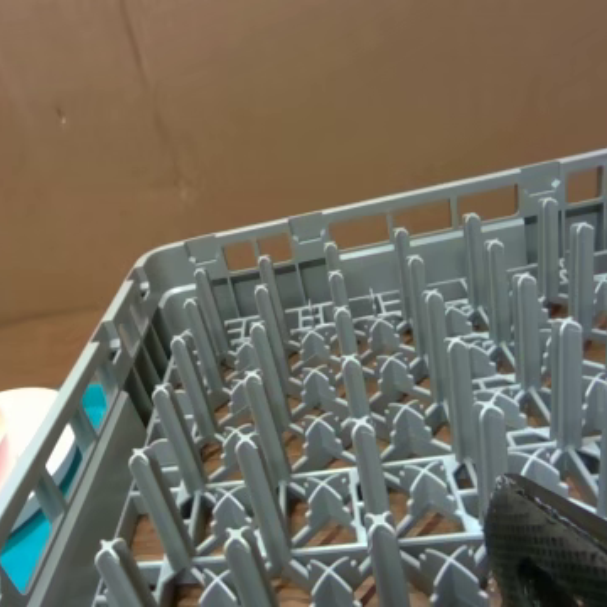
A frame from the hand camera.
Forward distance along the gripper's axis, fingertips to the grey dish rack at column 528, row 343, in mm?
223

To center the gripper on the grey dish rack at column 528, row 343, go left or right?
right

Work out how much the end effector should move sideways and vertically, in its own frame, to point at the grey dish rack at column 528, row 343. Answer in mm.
186 right, 91 down

